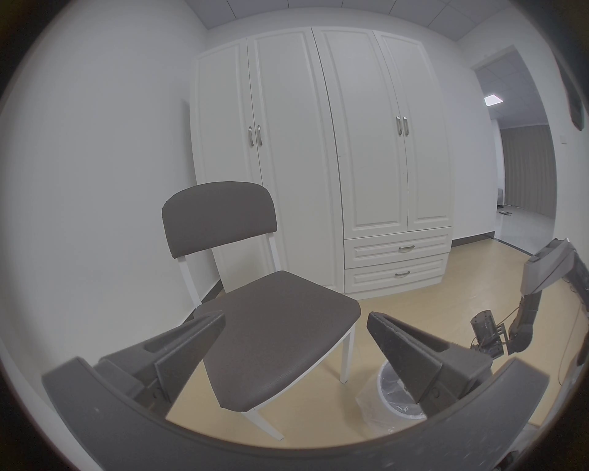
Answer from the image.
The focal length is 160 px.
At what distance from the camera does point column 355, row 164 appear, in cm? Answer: 74.4 centimeters or so.
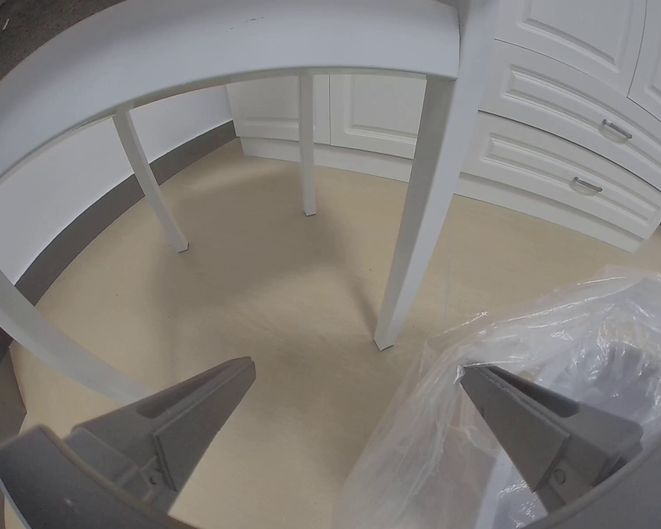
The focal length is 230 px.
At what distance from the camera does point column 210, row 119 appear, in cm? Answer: 83.7 centimeters or so.
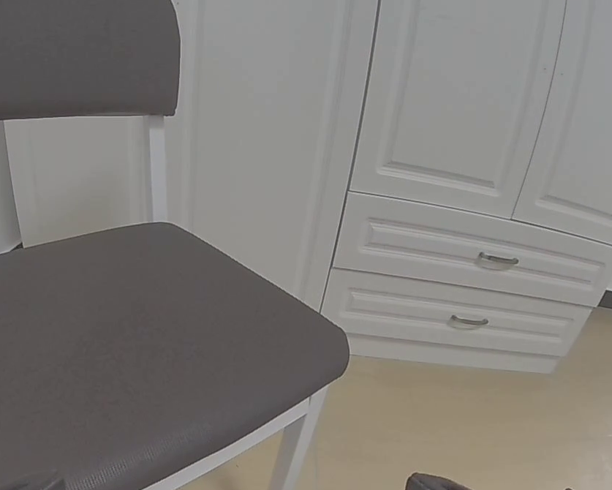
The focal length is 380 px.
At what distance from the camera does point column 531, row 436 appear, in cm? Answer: 84.1 centimeters or so.
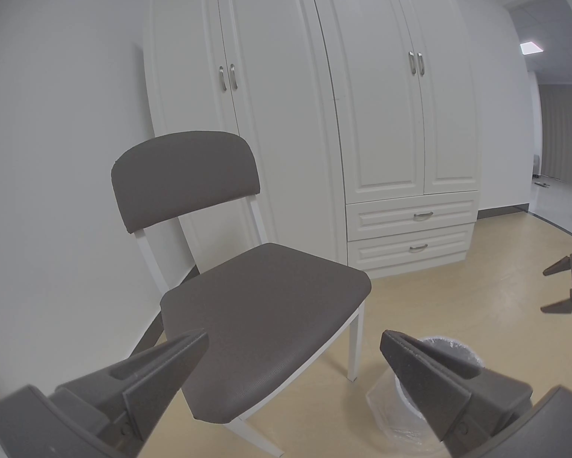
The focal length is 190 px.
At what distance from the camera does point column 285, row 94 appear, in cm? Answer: 67.4 centimeters or so.
